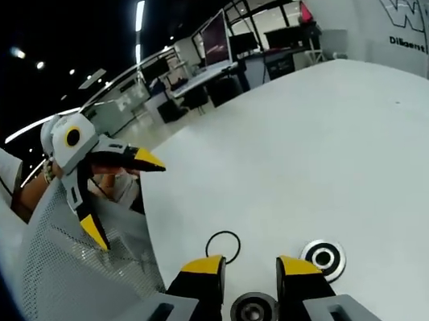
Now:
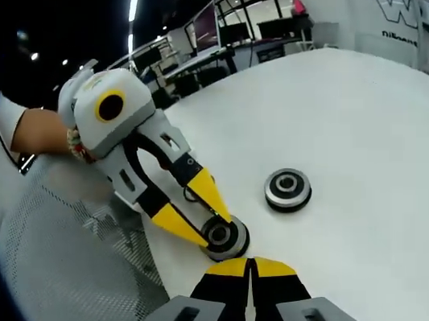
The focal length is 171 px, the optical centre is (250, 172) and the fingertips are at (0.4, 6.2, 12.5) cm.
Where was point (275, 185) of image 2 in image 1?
[312, 260]
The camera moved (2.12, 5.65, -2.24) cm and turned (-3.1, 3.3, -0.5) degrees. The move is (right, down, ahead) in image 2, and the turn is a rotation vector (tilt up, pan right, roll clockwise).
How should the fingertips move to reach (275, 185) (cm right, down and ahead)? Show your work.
Same point in image 1: (312, 260)
Lens distortion: too large to triangulate
Depth ≈ 15.4 cm
Right of the camera = (x - centre x) × depth / focal length = (275 - 250) × 15.4 / 171 = 2.3 cm
Down from the camera = (y - centre y) × depth / focal length = (185 - 172) × 15.4 / 171 = 1.2 cm
From the fingertips = (right, down, depth) - fingertips = (2.3, 1.2, 15.4) - (0.4, 6.2, 12.5) = (1.9, -5.0, 2.9) cm
Is that point where the fingertips would close? no
